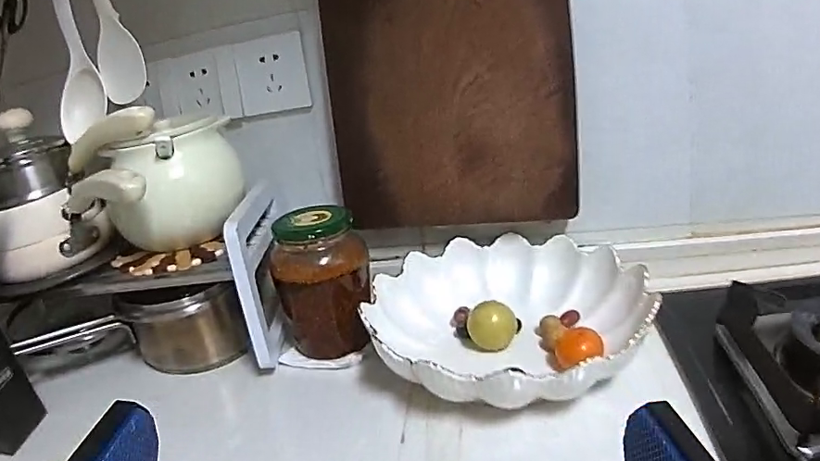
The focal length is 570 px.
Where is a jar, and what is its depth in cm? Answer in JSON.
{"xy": [316, 263], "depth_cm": 55.2}
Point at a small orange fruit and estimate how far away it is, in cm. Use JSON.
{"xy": [579, 342], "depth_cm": 48.3}
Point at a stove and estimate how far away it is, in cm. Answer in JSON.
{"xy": [811, 447], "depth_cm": 32.9}
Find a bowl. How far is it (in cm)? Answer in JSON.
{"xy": [543, 280], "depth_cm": 63.7}
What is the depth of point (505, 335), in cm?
53.8
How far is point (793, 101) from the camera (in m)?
0.56
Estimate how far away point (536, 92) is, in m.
0.58
